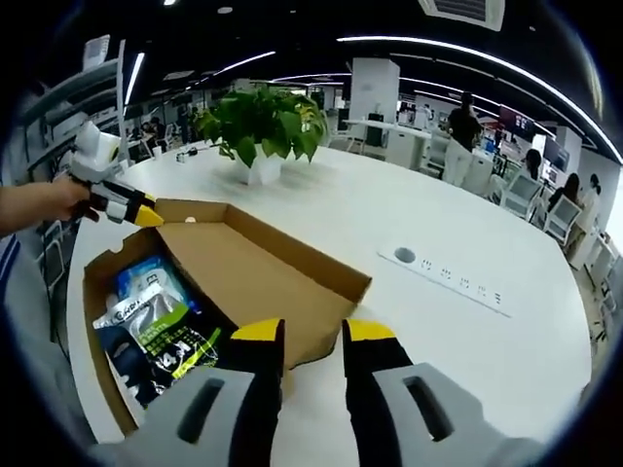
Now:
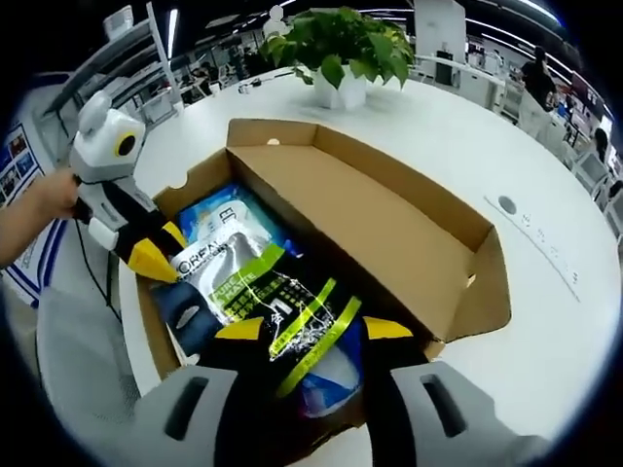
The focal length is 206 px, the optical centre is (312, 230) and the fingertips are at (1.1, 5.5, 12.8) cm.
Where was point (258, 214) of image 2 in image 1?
[174, 281]
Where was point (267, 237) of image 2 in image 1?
[178, 298]
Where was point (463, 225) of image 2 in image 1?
[342, 282]
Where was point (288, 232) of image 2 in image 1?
[193, 295]
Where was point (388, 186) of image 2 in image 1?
[280, 257]
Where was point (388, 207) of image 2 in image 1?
[272, 275]
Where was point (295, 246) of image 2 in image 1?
[196, 306]
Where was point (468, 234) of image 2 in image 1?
[347, 289]
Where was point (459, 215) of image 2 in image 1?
[338, 274]
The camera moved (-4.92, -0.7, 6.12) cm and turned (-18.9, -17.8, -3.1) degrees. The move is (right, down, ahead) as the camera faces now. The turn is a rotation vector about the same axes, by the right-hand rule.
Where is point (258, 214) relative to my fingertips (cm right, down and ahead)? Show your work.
Match in image 1: (174, 281)
Lens distortion: too large to triangulate
Depth by eye ~ 22.1 cm
Right of the camera ~ -6.0 cm
Down from the camera ~ -1.7 cm
From the fingertips = (right, down, depth) - fingertips = (-6.0, -1.7, 22.1) - (1.1, 5.5, 12.8) = (-7.1, -7.2, 9.3) cm
Between the fingers? no
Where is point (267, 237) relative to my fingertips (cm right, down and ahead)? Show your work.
Match in image 1: (178, 298)
Lens distortion: too large to triangulate
Depth by eye ~ 19.5 cm
Right of the camera = (x - centre x) * depth / focal length = (267 - 312) * 19.5 / 206 = -4.3 cm
Down from the camera = (y - centre y) * depth / focal length = (237 - 230) * 19.5 / 206 = 0.7 cm
From the fingertips = (right, down, depth) - fingertips = (-4.3, 0.7, 19.5) - (1.1, 5.5, 12.8) = (-5.4, -4.8, 6.7) cm
Between the fingers? no
